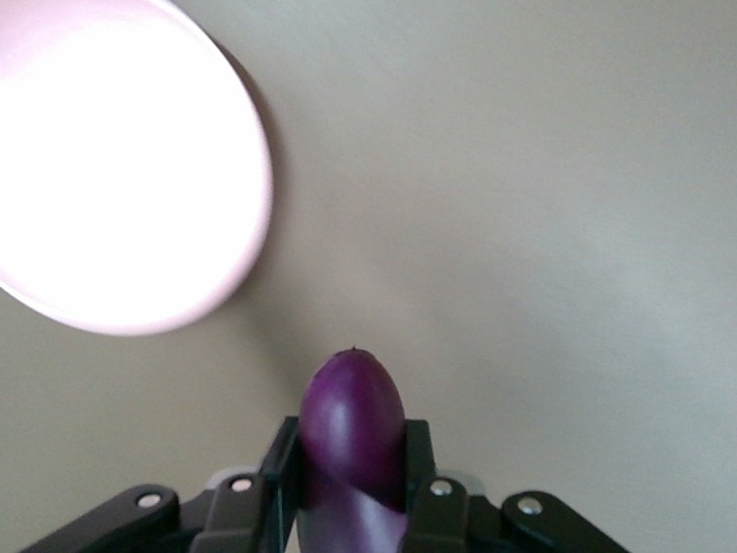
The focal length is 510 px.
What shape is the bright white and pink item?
Round, like a disc
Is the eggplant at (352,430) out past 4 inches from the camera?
yes
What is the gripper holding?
A purple eggplant
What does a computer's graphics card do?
It processes and renders images so they can be shown on a display.
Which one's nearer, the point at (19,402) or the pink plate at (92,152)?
the pink plate at (92,152)
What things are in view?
A purple eggplant, black gripper fingers, and a bright round pinkish-white plate on a plain grey surface.
